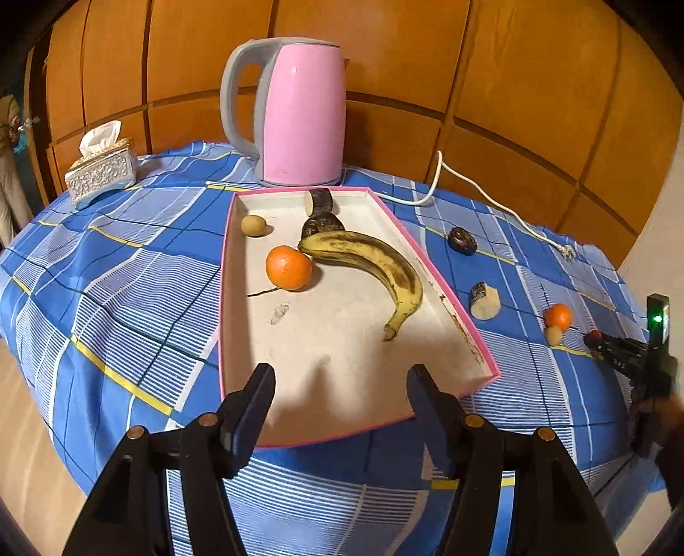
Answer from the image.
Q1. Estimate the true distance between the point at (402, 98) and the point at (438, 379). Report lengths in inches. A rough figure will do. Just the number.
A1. 20

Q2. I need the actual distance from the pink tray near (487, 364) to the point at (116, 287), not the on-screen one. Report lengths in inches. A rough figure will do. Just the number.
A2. 14

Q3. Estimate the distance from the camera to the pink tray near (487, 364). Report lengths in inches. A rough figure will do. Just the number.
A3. 7

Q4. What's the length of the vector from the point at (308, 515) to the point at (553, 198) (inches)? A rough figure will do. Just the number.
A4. 29

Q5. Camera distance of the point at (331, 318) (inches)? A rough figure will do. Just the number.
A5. 9

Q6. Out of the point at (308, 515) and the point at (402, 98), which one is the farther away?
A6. point at (402, 98)

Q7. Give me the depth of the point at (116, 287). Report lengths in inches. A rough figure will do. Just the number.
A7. 8

